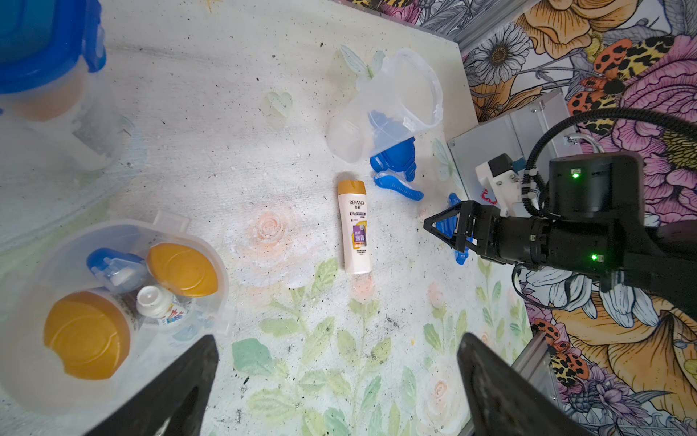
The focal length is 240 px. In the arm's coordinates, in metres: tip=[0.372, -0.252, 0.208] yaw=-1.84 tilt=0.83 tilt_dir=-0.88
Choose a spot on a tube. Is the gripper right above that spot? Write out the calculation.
Tube: at (159, 304)
Going straight down, the gripper lands at: (243, 292)
Offset right in the picture ≈ -0.066 m
Offset up in the picture ≈ 0.008 m, ignoring height (the point only appears below the landing spot because of the viewpoint)
Picture right, in the arm's axes = (cos(yaw), sin(yaw)) = (cos(-1.84), sin(-1.84)) = (-0.266, -0.964)
Picture up, in the arm's axes = (-sin(yaw), cos(yaw)) = (0.964, -0.266)
Move = offset right × picture right + offset up × picture up = -0.066 × (-0.266, -0.964) + 0.008 × (0.964, -0.266) = (0.025, 0.061) m
Target = tip + move = (0.372, -0.252) + (0.025, 0.061) = (0.397, -0.191) m
Distance to move = √(0.025² + 0.061²) = 0.066 m
Lined up (within 0.02 m)? 0.066 ≥ 0.02, so no
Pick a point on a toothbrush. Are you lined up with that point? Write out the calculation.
Toothbrush: at (115, 268)
Going straight down, the gripper lands at: (243, 292)
Offset right in the picture ≈ -0.087 m
Offset up in the picture ≈ 0.029 m
Picture right, in the arm's axes = (cos(yaw), sin(yaw)) = (cos(-1.84), sin(-1.84)) = (-0.266, -0.964)
Picture up, in the arm's axes = (-sin(yaw), cos(yaw)) = (0.964, -0.266)
Move = offset right × picture right + offset up × picture up = -0.087 × (-0.266, -0.964) + 0.029 × (0.964, -0.266) = (0.051, 0.076) m
Target = tip + move = (0.372, -0.252) + (0.051, 0.076) = (0.423, -0.176) m
Distance to move = √(0.051² + 0.076²) = 0.092 m
Lined up (within 0.02 m)? 0.092 ≥ 0.02, so no
